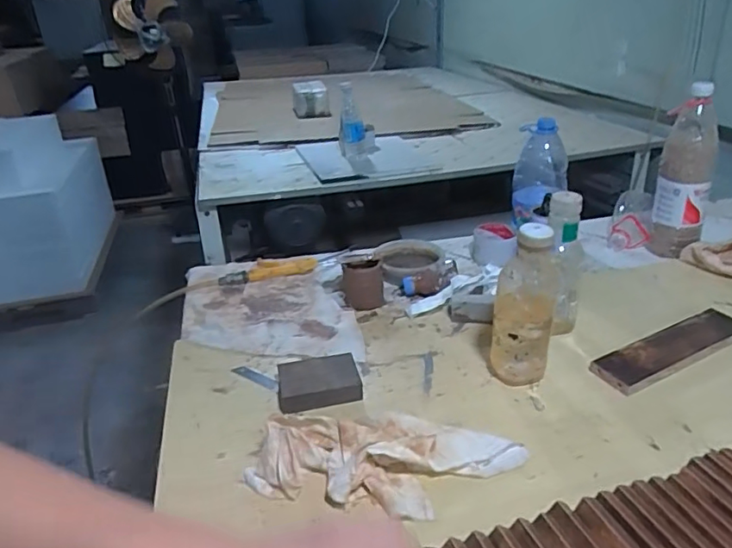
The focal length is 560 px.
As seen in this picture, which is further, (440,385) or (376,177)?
(376,177)

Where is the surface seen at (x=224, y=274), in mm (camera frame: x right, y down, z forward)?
(-256, 0, 1020)

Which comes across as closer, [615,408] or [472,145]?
[615,408]

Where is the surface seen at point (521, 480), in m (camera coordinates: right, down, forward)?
(0.160, 0.213, 0.581)

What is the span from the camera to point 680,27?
5.029 ft

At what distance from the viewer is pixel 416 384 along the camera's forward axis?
716mm

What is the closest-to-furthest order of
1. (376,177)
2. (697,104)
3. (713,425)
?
(713,425) < (697,104) < (376,177)

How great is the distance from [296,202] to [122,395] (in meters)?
1.333

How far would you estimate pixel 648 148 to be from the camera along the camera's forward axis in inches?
63.62

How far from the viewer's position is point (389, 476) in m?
0.589

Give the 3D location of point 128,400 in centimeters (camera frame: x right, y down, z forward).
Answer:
(-95.0, 50.3, 226.6)

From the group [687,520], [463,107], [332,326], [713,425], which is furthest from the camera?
[463,107]

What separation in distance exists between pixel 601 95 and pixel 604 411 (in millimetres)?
1447

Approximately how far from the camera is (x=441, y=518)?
547 millimetres

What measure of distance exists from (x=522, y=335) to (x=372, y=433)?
21.2cm

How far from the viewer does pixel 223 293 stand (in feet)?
3.198

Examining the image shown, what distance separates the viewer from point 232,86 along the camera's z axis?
8.695 ft

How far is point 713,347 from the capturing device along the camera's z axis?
2.466 ft

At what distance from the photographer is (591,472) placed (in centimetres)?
58.9

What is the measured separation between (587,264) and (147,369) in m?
1.899

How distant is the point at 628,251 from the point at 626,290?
0.204 meters

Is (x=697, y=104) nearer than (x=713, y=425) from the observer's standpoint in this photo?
No

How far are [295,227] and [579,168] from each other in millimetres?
858
